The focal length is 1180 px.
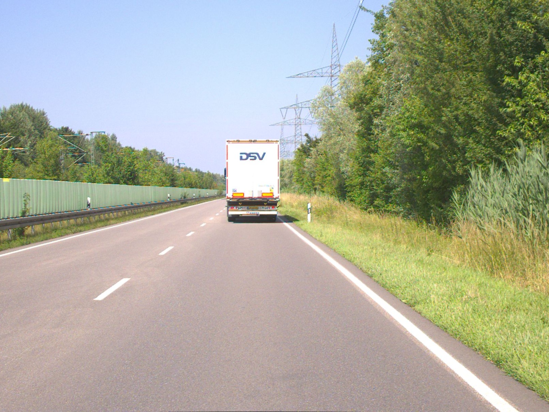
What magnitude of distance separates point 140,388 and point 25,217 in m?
27.0

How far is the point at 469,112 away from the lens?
35.8m

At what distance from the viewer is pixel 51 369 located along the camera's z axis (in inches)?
390

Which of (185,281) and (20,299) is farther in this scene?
(185,281)

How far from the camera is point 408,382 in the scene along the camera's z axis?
9.29m

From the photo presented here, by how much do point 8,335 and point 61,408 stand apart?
415 cm

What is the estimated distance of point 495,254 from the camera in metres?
20.2

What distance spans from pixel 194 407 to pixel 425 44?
103 ft

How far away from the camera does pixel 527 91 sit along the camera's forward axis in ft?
103

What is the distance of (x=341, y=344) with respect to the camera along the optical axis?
11592 mm

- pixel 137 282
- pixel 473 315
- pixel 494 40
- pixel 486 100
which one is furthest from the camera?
pixel 486 100

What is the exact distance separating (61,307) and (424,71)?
27.1 metres

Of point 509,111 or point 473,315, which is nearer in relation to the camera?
point 473,315

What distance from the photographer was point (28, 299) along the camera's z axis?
16.1m

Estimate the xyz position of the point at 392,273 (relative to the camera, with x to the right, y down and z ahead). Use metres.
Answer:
(1.97, 1.11, 19.73)

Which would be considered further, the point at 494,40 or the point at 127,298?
the point at 494,40

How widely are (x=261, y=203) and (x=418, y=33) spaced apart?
16803 mm

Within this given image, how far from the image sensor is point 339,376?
31.4 ft

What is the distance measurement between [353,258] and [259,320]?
1208 cm

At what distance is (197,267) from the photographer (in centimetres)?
2272

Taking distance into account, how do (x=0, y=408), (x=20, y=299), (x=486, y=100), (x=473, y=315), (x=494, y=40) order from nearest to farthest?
(x=0, y=408)
(x=473, y=315)
(x=20, y=299)
(x=494, y=40)
(x=486, y=100)

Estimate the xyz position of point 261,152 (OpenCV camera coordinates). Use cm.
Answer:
(-62, -249, 5521)

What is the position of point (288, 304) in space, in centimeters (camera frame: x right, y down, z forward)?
(19, 127, 1532)
